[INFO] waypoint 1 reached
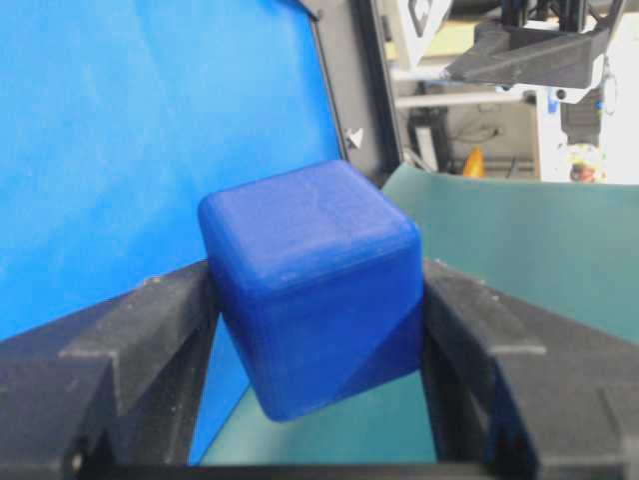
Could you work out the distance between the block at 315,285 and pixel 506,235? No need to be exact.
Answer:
Roughly 707 millimeters.
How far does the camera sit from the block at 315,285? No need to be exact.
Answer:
Roughly 119 millimeters.
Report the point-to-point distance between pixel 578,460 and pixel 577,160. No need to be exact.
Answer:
Roughly 2864 millimeters.
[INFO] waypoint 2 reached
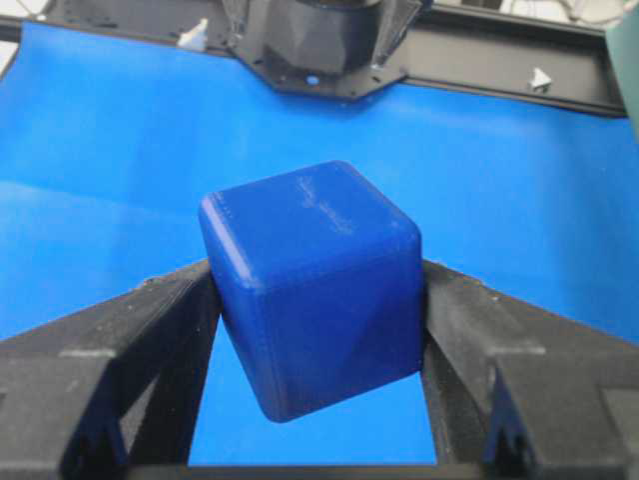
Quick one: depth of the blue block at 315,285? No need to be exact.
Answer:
Roughly 120 millimeters.
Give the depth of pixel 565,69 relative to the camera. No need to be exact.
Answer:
Roughly 795 millimeters.
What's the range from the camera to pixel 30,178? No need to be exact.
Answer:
Roughly 552 millimeters.
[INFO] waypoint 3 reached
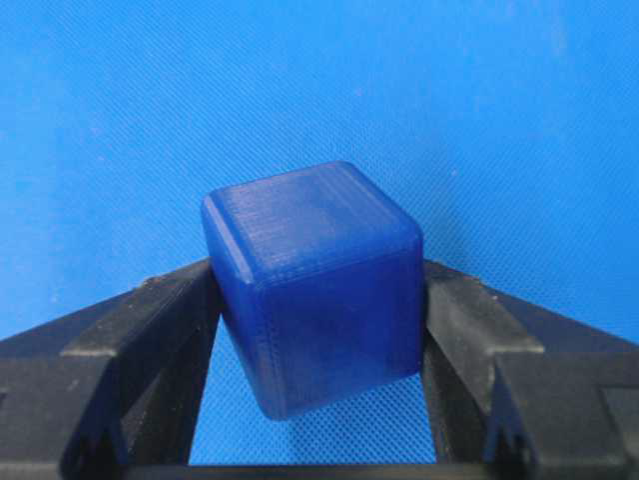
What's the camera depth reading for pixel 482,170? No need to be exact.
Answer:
Roughly 194 millimeters.
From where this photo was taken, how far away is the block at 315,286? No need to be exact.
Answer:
Roughly 117 millimeters.
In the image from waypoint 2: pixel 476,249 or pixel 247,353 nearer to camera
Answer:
Pixel 247,353.
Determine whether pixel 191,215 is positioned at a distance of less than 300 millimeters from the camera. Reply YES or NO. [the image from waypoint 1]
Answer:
NO.
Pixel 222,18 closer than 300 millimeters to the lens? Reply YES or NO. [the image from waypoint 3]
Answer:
YES.
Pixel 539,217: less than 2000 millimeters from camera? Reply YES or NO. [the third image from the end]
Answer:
YES.
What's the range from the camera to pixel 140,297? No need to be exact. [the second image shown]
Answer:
Roughly 119 millimeters.
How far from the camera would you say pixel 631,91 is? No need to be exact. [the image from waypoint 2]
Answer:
Roughly 746 millimeters.
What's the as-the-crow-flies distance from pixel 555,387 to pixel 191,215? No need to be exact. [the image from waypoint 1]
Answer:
Roughly 488 millimeters.
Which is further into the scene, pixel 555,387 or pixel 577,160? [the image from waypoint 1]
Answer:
Pixel 577,160.
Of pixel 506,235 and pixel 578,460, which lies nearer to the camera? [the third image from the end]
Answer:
Pixel 578,460.
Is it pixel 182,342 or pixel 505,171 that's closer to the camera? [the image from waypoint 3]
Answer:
Pixel 182,342.
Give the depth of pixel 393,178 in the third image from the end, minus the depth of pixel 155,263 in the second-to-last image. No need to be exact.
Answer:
385 millimeters.
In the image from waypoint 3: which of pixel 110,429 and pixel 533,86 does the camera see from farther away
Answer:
Pixel 533,86.
